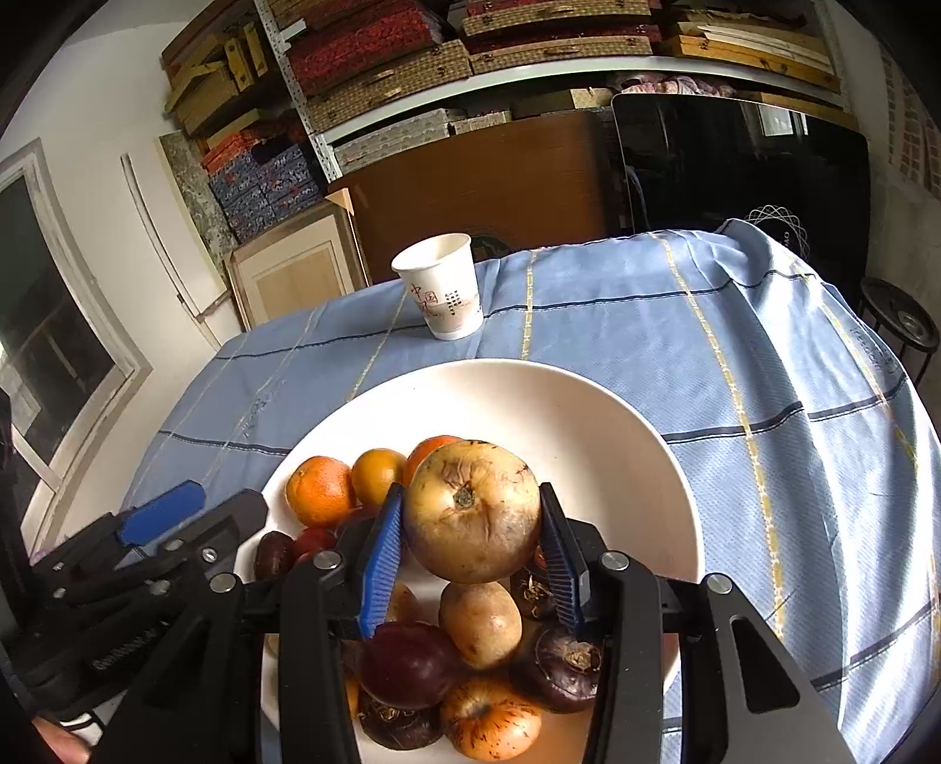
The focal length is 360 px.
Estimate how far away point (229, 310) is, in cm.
129.6
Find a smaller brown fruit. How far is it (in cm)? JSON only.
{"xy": [481, 625], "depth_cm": 11.6}
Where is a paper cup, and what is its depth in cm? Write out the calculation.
Location: (440, 287)
Endpoints: (409, 293), (477, 282)
Span in pixels = √((477 − 409)² + (293 − 282)²) = 69 px
Real span ≈ 6.2 cm
Depth = focal length × real span / span in pixels = 360 × 6.2 / 69 = 32.3 cm
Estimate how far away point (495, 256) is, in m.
1.117
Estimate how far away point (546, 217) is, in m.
0.998
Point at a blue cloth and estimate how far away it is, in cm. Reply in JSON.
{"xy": [736, 353], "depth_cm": 22.7}
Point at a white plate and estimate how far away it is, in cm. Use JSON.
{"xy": [618, 447], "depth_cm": 18.1}
